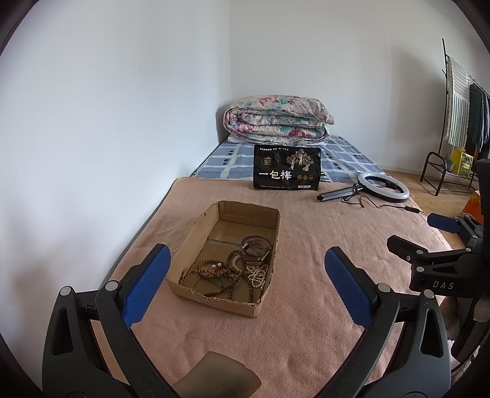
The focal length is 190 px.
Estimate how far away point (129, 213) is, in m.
0.438
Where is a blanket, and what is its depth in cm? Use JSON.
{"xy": [274, 119], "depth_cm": 117.2}
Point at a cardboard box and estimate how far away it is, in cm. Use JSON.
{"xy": [216, 234], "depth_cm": 45.3}
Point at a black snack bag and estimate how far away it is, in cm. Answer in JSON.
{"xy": [279, 166], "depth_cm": 62.8}
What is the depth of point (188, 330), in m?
0.246
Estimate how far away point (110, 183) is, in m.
0.363
